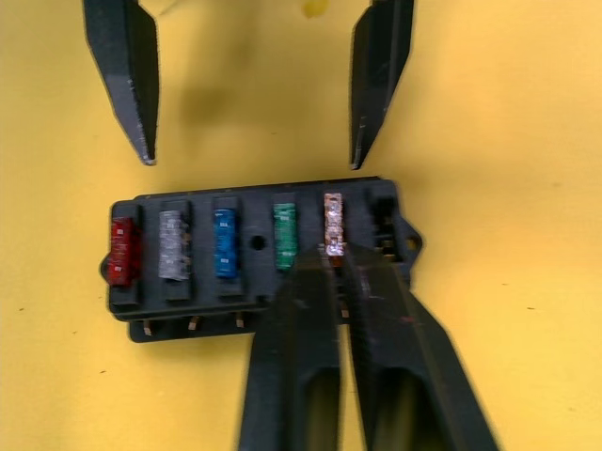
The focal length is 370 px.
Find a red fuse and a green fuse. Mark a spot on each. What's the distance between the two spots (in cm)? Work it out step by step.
Red fuse: at (124, 257), depth: about 10.5 cm
Green fuse: at (285, 218), depth: about 11.0 cm
Gap in the image plane: about 4.8 cm
Depth gap = 11.0 - 10.5 = 0.5 cm
Straight-line distance = sqrt(gap in the image plane^2 + depth gap^2) = sqrt(4.8^2 + 0.5^2) = 4.8 cm
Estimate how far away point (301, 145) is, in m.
0.15
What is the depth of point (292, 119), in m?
0.15
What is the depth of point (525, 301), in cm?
13.0
